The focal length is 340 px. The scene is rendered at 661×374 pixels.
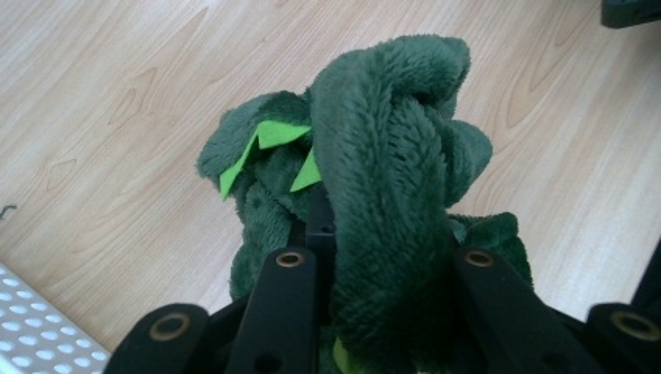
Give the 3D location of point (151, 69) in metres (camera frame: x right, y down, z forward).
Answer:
(-0.153, -0.101, 0.287)

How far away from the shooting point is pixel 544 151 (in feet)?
0.866

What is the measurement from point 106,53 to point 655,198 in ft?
1.504

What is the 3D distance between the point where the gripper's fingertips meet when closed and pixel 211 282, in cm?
17.7

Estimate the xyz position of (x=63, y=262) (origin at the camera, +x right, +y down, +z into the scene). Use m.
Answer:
(-0.202, 0.057, 0.253)

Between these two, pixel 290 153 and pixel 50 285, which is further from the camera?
pixel 50 285

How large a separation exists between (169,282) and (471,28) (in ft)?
1.049

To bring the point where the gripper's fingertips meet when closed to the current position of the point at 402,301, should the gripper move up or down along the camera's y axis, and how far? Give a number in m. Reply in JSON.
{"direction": "down", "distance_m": 0.017}

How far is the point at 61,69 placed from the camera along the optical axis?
0.289 meters

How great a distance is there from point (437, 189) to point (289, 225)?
4.5 cm

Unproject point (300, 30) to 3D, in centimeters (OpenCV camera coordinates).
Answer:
(-2.7, -13.6, 29.2)

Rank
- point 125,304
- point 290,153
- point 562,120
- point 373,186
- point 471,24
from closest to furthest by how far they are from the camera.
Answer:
point 373,186, point 290,153, point 125,304, point 562,120, point 471,24

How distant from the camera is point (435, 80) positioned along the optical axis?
8.2 centimetres

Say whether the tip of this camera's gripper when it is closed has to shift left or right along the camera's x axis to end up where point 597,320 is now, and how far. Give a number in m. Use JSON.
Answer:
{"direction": "right", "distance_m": 0.039}

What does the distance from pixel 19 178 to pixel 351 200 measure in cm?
32.0

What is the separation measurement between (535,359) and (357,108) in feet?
0.175

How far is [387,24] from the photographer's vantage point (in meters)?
0.292

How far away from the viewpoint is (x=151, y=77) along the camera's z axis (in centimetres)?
28.5

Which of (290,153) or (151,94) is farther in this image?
(151,94)

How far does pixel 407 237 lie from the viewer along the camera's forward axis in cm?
7.2

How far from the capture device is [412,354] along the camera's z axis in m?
0.073

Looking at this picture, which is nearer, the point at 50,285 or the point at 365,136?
the point at 365,136

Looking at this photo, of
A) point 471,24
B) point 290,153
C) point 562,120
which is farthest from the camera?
point 471,24

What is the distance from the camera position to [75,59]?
0.291 m

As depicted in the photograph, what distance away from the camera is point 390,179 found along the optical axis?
0.073 metres

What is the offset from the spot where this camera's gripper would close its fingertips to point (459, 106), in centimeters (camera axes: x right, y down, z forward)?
(9.5, -7.3, 16.0)

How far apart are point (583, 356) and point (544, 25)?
0.326 metres
